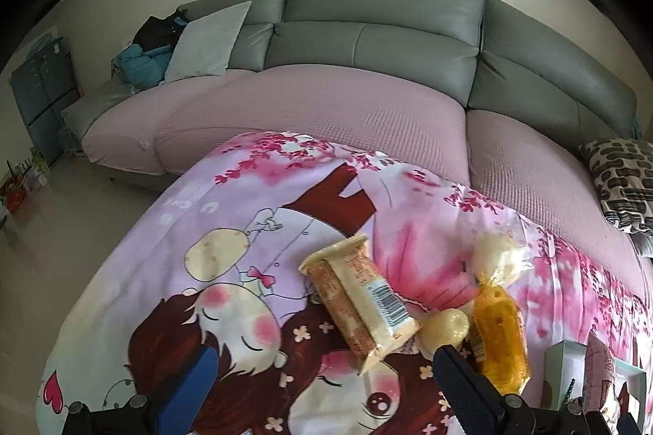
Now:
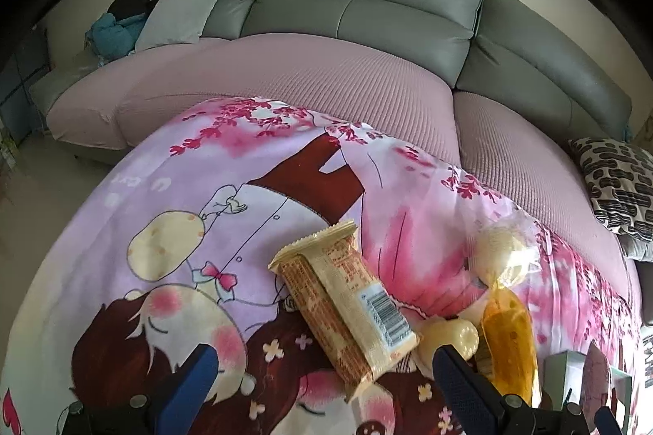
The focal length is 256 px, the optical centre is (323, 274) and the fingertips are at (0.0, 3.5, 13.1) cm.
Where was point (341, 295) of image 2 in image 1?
[353, 288]
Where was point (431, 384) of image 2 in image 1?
[432, 367]
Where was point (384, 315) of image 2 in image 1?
[386, 302]
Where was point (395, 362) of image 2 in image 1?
[399, 344]
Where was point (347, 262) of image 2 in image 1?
[357, 263]
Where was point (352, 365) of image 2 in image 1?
[362, 341]
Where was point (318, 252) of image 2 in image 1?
[336, 256]
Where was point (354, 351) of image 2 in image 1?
[363, 330]
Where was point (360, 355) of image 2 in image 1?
[368, 334]
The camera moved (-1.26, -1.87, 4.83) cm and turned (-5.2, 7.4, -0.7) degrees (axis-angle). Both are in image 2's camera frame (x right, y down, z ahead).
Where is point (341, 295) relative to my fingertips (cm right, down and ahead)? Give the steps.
Match in image 1: (353, 288)
Lens distortion: small
Without the rotation = (353, 288) rotated by (5.2, -7.4, 0.7) degrees = (320, 265)
Shift in y = 265 - 295 = -30 px
Pixels from centre = 265 - 274 = -9 px
Depth = (focal length * move down - pixels from centre * move ahead) / shift = (256 * (-1.87) - (-9) * 4.83) / (-30) = (-478.72 - (-43.47)) / (-30) = -435.25 / (-30) = 14.5 cm
Right of the camera = (x - centre x) * depth / focal length = (341 - 323) * 14.5 / 256 = 1.0 cm
Down from the camera = (y - centre y) * depth / focal length = (295 - 274) * 14.5 / 256 = 1.2 cm
Offset = (right, down, depth) - fingertips = (1.0, 1.2, 14.5) - (0.0, 3.5, 13.1) = (1.0, -2.3, 1.4) cm
Between the fingers? no
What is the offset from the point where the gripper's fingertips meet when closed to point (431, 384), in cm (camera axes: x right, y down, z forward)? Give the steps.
Match in image 1: (432, 367)
Lens distortion: too large to triangulate
Depth by eye: about 15.8 cm
Right of the camera: about 7.6 cm
Down from the camera: about 7.9 cm
Offset = (right, down, depth) - fingertips = (7.6, 7.9, 15.8) - (0.0, 3.5, 13.1) = (7.6, 4.4, 2.7) cm
Between the fingers? no
